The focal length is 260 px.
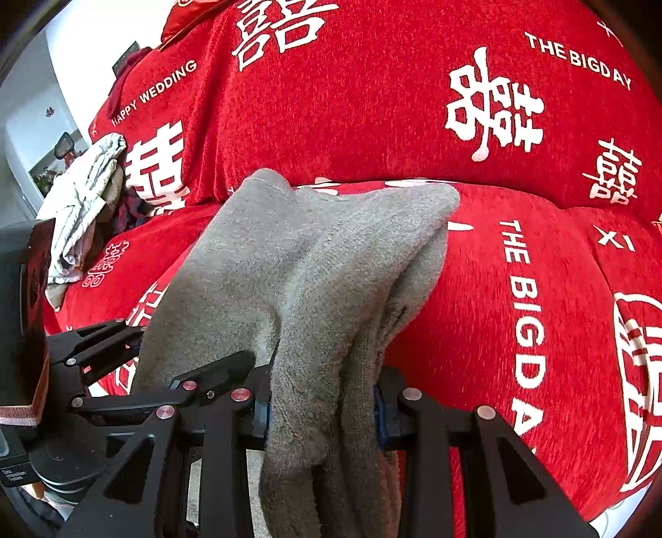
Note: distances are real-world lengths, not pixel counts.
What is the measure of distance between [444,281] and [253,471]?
0.766 feet

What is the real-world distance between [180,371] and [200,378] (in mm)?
28

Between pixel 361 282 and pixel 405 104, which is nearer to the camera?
pixel 361 282

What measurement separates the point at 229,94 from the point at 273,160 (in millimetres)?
205

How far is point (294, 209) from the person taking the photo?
218mm

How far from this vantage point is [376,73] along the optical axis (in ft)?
1.024

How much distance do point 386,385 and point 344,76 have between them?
0.461 m

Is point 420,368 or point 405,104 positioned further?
point 405,104

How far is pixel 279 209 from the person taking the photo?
0.215 meters

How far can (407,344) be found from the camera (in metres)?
0.204

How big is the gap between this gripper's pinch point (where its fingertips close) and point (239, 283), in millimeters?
72

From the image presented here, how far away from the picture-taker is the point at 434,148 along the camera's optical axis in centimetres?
36.1

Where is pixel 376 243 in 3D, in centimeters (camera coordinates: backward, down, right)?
(-11.7, -1.8, 2.4)

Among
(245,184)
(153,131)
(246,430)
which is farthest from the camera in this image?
(153,131)

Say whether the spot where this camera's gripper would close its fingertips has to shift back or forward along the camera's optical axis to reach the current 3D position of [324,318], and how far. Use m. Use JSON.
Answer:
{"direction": "back", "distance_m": 0.031}

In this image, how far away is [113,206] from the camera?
600mm

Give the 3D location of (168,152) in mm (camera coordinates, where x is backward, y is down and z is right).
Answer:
(-551, -368, -441)

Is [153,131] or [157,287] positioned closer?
[157,287]

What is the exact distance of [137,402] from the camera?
82 millimetres

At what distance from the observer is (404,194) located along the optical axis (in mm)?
137

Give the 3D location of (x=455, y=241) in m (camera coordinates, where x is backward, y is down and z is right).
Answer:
(-0.283, -0.051, 0.161)

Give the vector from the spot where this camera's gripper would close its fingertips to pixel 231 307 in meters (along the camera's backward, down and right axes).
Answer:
(-0.019, -0.021, -0.058)

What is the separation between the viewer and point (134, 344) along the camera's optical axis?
0.133 m

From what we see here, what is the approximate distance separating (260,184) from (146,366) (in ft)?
0.633

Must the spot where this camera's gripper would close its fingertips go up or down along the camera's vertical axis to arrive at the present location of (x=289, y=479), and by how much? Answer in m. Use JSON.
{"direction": "down", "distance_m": 0.026}

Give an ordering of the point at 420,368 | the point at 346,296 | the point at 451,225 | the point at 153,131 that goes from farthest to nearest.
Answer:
the point at 153,131
the point at 451,225
the point at 420,368
the point at 346,296

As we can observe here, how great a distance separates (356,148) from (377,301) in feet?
1.304
